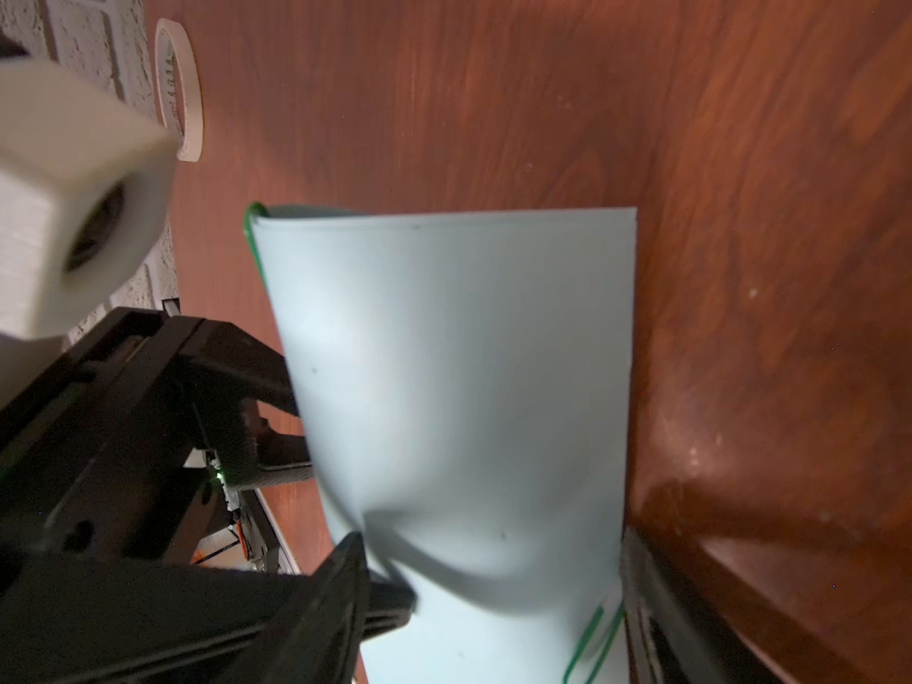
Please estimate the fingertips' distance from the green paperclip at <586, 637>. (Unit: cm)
approximately 4.0 cm
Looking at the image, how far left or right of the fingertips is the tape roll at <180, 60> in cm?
left by 21.9 cm
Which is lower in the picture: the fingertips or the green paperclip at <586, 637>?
the green paperclip at <586, 637>
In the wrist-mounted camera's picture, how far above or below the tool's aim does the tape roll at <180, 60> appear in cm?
up by 12.8 cm
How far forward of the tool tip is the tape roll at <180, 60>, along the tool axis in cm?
approximately 24.8 cm
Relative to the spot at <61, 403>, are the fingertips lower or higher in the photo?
lower
